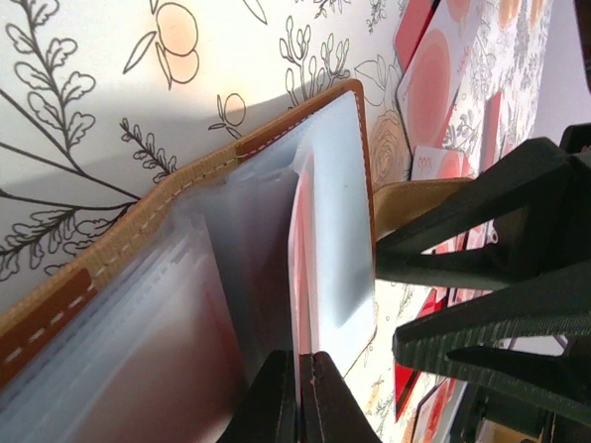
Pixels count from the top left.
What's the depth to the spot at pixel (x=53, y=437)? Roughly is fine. around 0.06 m
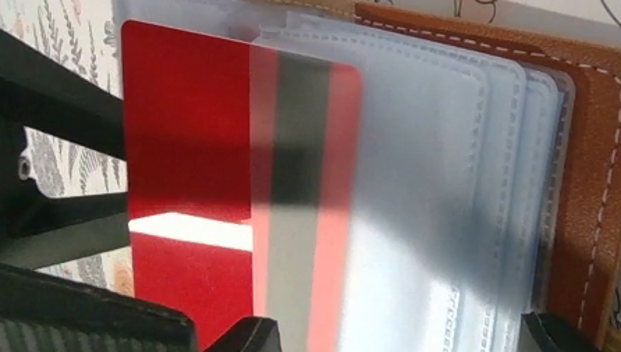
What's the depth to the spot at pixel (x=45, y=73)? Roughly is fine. around 0.15 m
